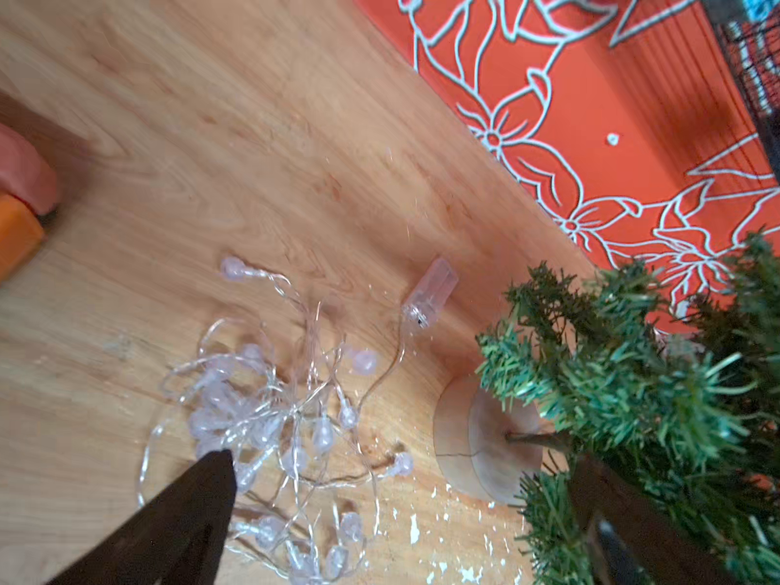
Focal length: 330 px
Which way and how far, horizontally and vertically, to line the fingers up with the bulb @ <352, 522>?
41 mm to the left and 181 mm down to line up with the bulb @ <352, 522>.
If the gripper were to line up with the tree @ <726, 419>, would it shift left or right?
Confirmed: right.
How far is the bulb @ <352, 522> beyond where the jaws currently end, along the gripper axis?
About 85 mm, forward only.
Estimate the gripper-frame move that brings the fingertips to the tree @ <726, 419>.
The fingertips will meet the tree @ <726, 419> after a gripper-frame move of 142 mm to the right, 28 mm down and 41 mm forward.
